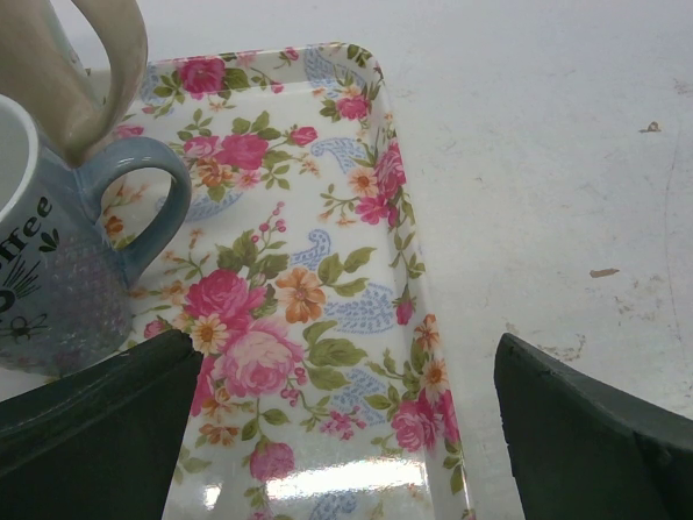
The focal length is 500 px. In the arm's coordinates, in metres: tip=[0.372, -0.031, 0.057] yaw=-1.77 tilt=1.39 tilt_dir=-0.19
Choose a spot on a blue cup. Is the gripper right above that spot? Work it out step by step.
Blue cup: at (2, 279)
Where the gripper would land: (347, 390)
Gap right in the picture ≈ -0.086 m
Gap up in the picture ≈ 0.005 m
Picture right, in the arm's axes = (cos(yaw), sin(yaw)) = (cos(-1.77), sin(-1.77)) = (-0.198, -0.980)
Picture up, in the arm's axes = (-sin(yaw), cos(yaw)) = (0.980, -0.198)
Move = gap right * picture right + gap up * picture up = -0.086 * (-0.198, -0.980) + 0.005 * (0.980, -0.198) = (0.022, 0.083) m
New position = tip + move = (0.372, -0.031) + (0.022, 0.083) = (0.394, 0.052) m
Length of the move = sqrt(0.022^2 + 0.083^2) = 0.086 m
Lined up (within 0.02 m)? 0.086 >= 0.02, so no
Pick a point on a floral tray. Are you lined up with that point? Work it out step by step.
Floral tray: at (321, 464)
Where the gripper would land: (347, 390)
Gap right in the picture ≈ -0.008 m
Gap up in the picture ≈ -0.026 m
Picture right, in the arm's axes = (cos(yaw), sin(yaw)) = (cos(-1.77), sin(-1.77)) = (-0.198, -0.980)
Picture up, in the arm's axes = (-sin(yaw), cos(yaw)) = (0.980, -0.198)
Move = gap right * picture right + gap up * picture up = -0.008 * (-0.198, -0.980) + (-0.026) * (0.980, -0.198) = (-0.024, 0.013) m
New position = tip + move = (0.372, -0.031) + (-0.024, 0.013) = (0.348, -0.018) m
Length of the move = sqrt((-0.024)^2 + 0.013^2) = 0.027 m
Lined up (within 0.02 m)? 0.027 >= 0.02, so no
